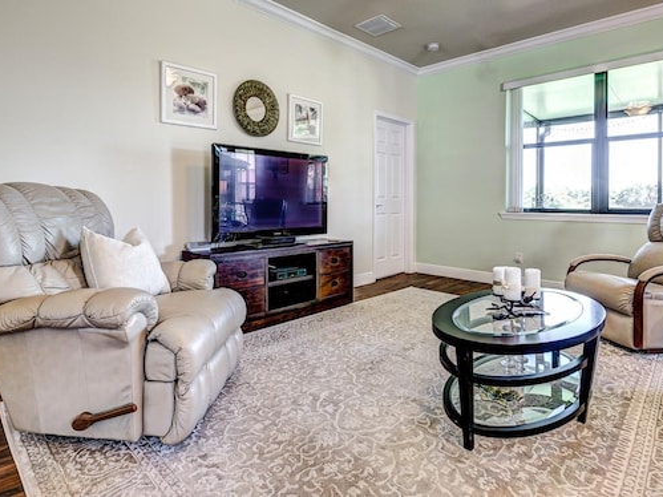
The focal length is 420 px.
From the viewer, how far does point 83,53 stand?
2.64 metres

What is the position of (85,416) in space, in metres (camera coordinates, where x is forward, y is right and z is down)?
(1.56, -0.95, 0.65)

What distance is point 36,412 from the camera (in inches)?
62.1

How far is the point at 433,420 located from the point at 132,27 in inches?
124

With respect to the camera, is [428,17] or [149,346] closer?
[149,346]

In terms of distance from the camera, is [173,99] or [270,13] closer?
[173,99]

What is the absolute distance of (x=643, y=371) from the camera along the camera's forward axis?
96.2 inches

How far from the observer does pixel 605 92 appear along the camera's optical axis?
4.28 m

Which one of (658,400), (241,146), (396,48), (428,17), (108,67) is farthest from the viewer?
(396,48)

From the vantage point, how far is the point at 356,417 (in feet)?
6.21

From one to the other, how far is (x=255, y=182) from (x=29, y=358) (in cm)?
211

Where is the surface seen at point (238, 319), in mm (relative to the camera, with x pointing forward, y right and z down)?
(2156, -490, 372)

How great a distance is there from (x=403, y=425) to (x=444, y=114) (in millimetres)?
4453

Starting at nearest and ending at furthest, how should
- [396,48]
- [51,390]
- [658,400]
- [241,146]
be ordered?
[51,390]
[658,400]
[241,146]
[396,48]

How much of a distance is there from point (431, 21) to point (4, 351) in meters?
4.22

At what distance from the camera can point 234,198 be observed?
10.5 feet

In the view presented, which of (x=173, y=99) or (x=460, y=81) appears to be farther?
(x=460, y=81)

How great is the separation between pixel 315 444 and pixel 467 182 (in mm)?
4264

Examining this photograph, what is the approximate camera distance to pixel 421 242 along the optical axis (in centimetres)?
571

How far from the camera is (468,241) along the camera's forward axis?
17.3 ft

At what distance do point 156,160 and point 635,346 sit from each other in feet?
11.4

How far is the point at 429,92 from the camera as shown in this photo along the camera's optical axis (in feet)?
18.0

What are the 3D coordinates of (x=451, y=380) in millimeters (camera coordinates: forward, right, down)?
(2054, 579, 643)
